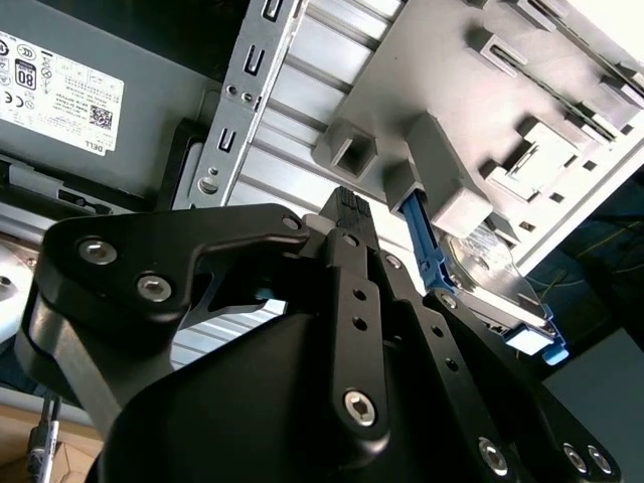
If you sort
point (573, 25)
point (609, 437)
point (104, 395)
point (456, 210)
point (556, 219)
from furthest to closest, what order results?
point (609, 437)
point (556, 219)
point (573, 25)
point (456, 210)
point (104, 395)

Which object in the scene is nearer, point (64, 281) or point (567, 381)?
point (64, 281)

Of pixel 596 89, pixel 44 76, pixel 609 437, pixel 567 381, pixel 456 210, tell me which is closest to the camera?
pixel 44 76

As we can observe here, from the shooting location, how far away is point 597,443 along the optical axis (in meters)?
0.086

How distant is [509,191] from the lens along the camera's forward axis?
373 mm

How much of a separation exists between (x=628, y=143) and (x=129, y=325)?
437 mm

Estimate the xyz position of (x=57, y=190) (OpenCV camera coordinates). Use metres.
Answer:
(-0.136, -0.025, 0.205)

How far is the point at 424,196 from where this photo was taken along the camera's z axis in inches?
13.51

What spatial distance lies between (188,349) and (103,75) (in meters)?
0.430

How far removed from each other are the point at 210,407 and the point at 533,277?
1.661 metres

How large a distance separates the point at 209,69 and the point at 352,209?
99 millimetres

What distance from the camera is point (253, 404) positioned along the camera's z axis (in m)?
0.064

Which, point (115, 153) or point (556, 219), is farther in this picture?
point (556, 219)

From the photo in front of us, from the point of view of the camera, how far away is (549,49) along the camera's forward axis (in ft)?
1.008

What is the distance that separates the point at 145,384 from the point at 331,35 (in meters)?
0.308

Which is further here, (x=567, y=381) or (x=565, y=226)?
(x=567, y=381)

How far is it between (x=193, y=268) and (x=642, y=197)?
5.091ft

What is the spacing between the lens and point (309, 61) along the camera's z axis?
1.055ft

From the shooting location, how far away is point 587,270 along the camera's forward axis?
1.484 metres

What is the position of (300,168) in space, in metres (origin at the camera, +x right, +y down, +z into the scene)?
(-0.019, -0.067, 0.379)

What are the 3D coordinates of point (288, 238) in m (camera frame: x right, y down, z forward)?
(-0.009, 0.000, 0.107)

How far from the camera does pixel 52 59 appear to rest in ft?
0.578

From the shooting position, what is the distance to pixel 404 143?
0.356 m
